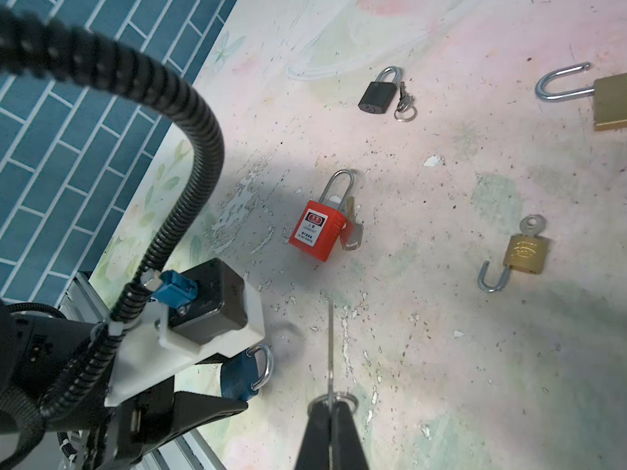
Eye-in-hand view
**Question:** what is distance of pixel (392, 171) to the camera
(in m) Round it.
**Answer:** 0.28

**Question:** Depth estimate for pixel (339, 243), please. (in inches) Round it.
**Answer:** 11

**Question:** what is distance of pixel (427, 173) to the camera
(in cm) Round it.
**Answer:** 26

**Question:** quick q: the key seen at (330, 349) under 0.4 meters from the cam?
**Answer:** yes

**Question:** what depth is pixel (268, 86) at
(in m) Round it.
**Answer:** 0.47

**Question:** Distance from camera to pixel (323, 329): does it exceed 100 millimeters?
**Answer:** yes

